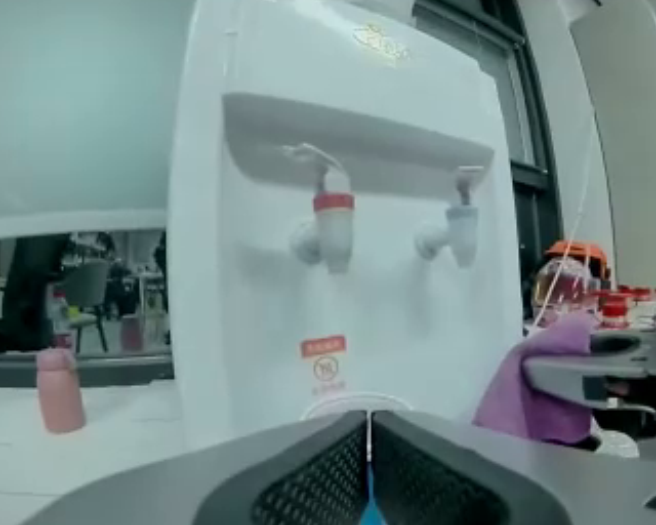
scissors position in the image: not in frame
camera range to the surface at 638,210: 34.7 inches
